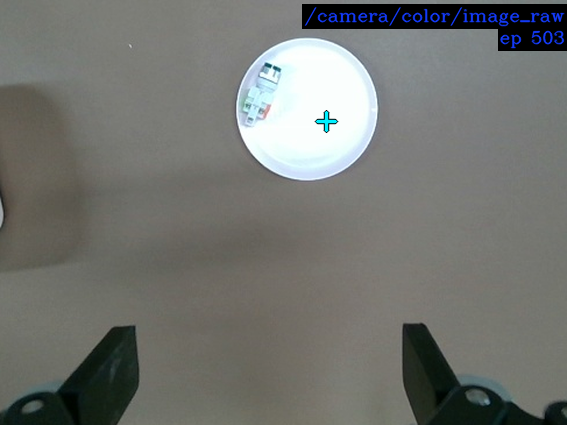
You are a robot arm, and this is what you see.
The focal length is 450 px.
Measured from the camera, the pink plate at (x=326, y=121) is 603 millimetres away.
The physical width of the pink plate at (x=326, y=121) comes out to 187 millimetres.
